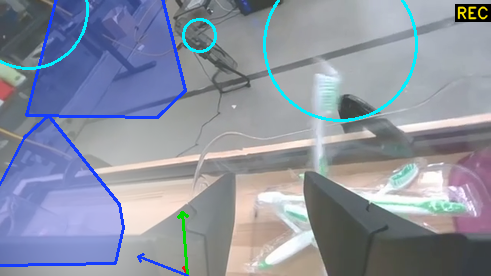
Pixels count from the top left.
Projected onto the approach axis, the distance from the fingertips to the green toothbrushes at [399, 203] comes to 9 cm.
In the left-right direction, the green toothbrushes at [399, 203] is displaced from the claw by 12 cm to the right.
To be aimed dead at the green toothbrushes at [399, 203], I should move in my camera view down.
